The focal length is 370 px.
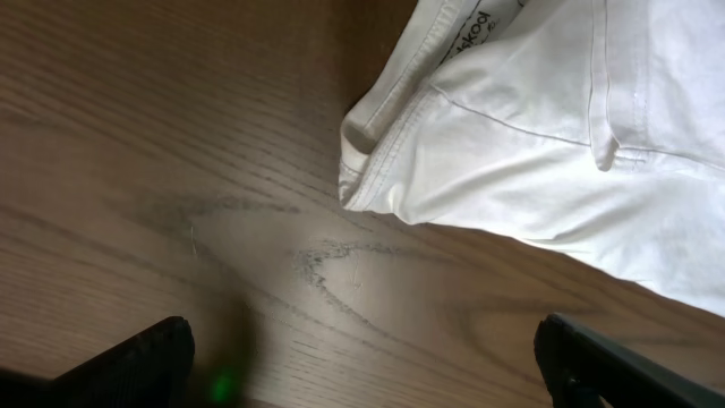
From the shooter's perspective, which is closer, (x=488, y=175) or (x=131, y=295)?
(x=488, y=175)

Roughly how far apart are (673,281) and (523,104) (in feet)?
0.567

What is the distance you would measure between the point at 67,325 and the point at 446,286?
0.267 metres

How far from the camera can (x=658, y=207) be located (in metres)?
0.226

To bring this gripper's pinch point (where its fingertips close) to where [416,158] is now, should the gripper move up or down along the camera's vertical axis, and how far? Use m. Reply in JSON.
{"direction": "up", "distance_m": 0.058}

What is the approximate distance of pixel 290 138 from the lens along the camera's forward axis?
0.213m

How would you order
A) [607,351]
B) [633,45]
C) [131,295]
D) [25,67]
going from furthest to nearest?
[131,295] > [25,67] > [633,45] > [607,351]

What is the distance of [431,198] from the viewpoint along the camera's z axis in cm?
20.3

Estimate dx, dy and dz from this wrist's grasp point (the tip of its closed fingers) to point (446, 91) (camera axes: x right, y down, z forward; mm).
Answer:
(40, -89, 83)

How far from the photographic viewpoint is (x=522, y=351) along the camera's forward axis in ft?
0.876

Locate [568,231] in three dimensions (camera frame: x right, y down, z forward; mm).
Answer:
(127, 17, 229)

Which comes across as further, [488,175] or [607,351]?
[488,175]

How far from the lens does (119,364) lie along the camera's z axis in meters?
0.068

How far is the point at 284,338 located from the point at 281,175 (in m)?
0.120

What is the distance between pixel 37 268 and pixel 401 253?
241 mm

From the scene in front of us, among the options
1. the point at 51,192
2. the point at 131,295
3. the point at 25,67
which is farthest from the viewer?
the point at 131,295

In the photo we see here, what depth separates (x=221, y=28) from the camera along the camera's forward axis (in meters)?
0.193

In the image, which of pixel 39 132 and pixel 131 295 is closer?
pixel 39 132

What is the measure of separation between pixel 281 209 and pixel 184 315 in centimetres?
10.9

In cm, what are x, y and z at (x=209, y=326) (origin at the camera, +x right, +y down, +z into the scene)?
(-11.0, 8.6, 25.8)

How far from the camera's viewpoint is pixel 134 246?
0.236 m

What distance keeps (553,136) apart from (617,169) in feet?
0.171

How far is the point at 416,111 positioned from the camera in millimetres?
182

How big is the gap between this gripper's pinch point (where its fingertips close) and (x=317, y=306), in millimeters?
164

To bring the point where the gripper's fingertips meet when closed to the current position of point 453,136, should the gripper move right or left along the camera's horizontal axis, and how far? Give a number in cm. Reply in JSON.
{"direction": "right", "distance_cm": 4.5}

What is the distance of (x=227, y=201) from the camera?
22.6cm

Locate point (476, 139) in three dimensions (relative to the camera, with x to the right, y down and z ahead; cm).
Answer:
(5.6, -3.3, 18.7)
